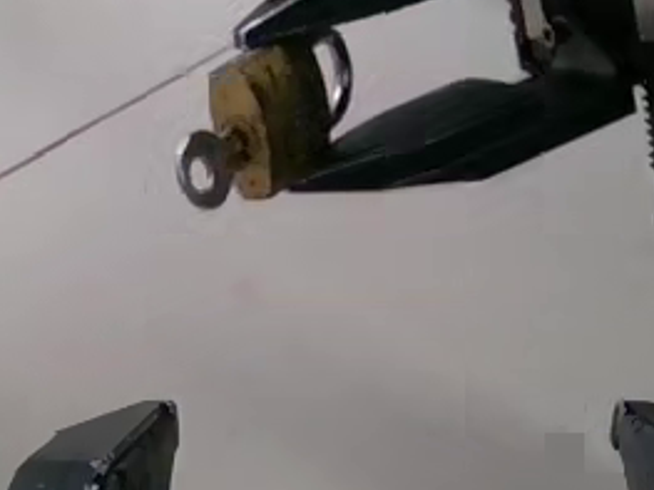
How far from the camera would you say the brass padlock is? It may not be in the frame, in which case answer 'N/A'. Answer: Maybe 179 mm.
Estimate the distance between the camera and pixel (573, 120). Answer: Roughly 202 mm from the viewpoint.
